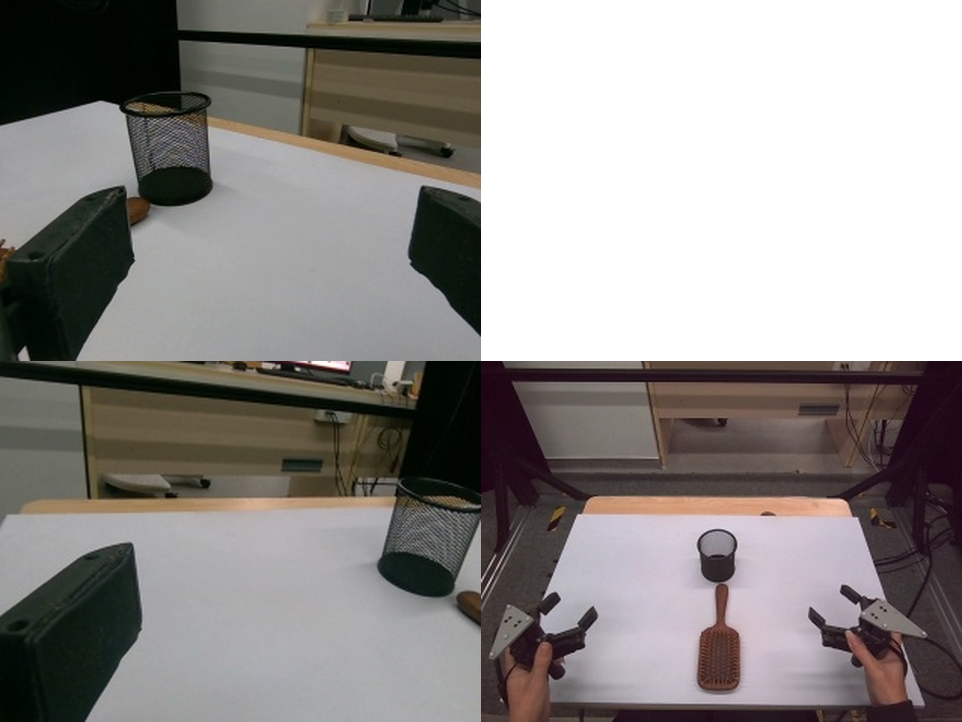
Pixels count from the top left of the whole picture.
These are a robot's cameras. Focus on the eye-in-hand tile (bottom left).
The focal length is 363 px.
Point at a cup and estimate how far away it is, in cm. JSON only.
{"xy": [429, 535], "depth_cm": 33.9}
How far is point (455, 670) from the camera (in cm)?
26.9
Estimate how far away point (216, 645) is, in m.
0.257
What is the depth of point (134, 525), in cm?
40.4
